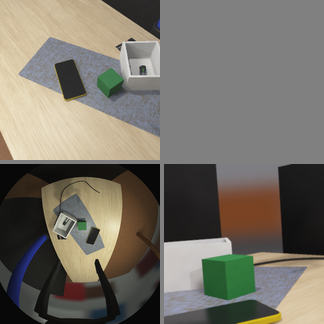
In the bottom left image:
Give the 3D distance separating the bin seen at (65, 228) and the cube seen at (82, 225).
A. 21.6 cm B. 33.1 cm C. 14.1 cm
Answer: C
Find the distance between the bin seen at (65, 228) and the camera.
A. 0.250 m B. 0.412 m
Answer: B
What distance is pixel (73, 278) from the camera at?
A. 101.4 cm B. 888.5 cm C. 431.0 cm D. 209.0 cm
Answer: A
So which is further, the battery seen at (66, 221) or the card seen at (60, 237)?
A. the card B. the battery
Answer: A
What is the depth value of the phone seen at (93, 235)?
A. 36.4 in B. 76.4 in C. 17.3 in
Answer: C
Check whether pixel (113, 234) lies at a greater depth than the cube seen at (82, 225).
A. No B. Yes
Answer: B
